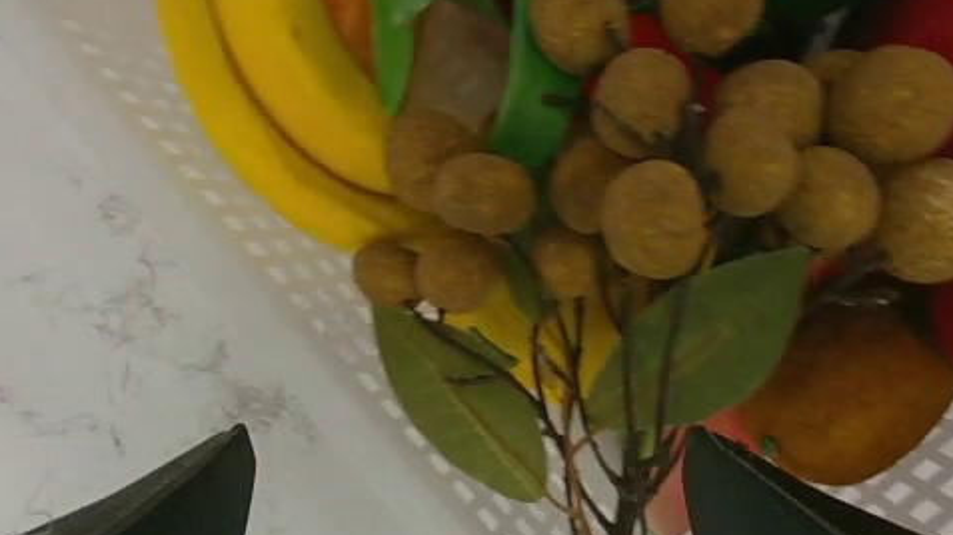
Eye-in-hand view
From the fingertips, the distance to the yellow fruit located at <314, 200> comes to 11.2 centimeters.
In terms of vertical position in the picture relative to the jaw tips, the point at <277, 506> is further down.
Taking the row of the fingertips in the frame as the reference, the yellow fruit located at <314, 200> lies above it.
